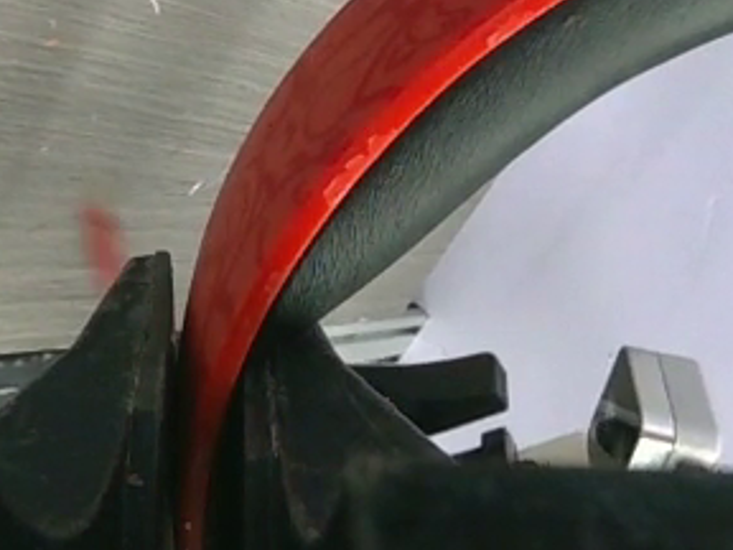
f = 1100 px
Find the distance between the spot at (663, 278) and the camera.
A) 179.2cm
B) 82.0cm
B
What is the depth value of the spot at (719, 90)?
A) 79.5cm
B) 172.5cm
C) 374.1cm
A
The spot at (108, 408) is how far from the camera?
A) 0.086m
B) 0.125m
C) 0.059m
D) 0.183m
A
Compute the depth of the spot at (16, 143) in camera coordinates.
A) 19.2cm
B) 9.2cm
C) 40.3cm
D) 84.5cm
C
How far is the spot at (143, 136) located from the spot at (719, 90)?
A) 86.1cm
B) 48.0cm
B
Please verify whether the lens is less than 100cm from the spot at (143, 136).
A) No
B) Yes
B
